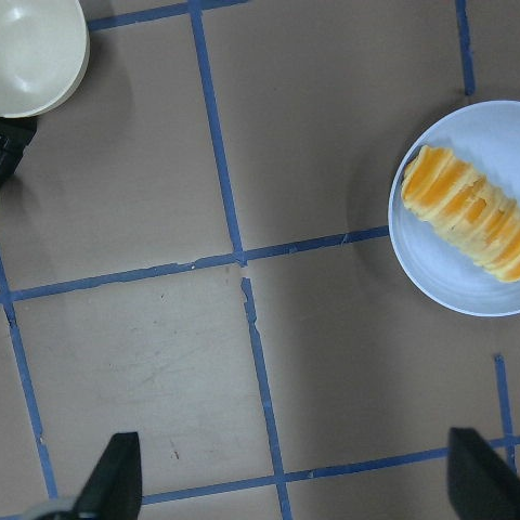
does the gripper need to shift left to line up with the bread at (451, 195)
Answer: no
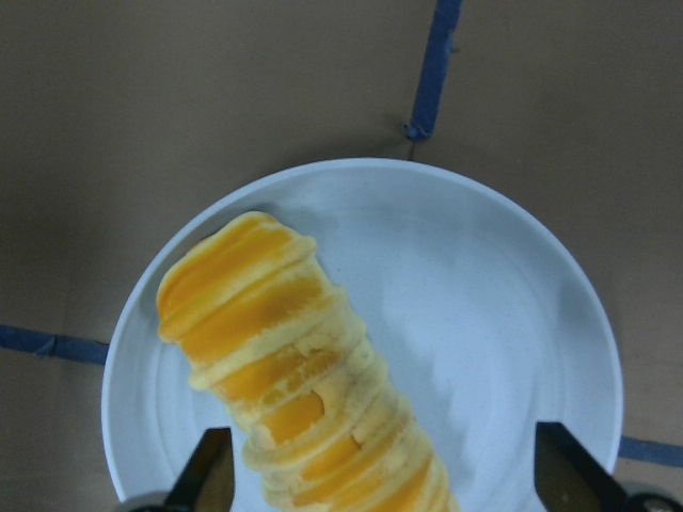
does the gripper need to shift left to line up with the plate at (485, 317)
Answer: no
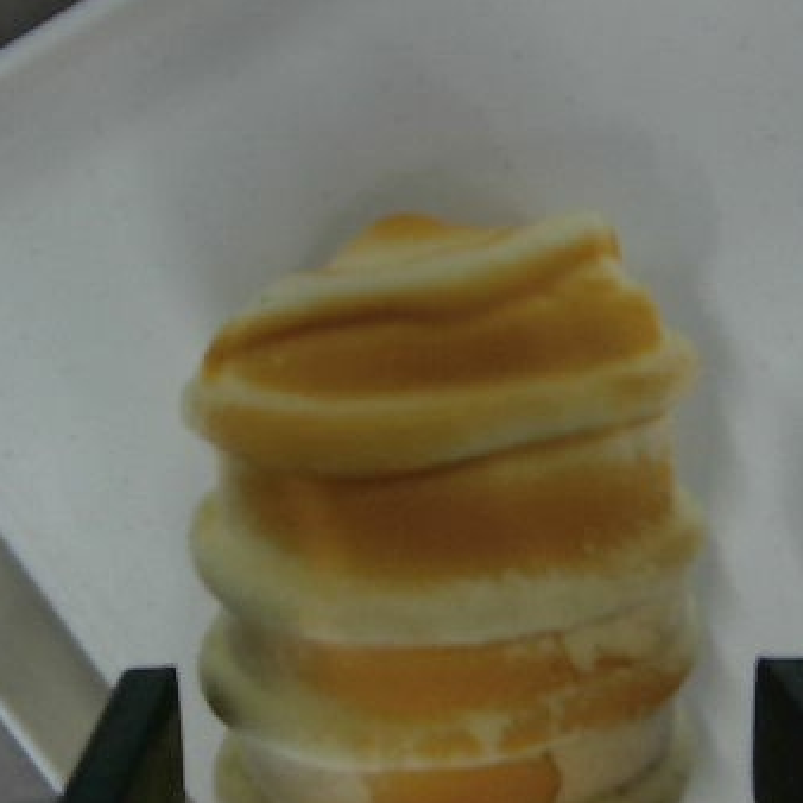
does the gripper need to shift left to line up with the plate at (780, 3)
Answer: no
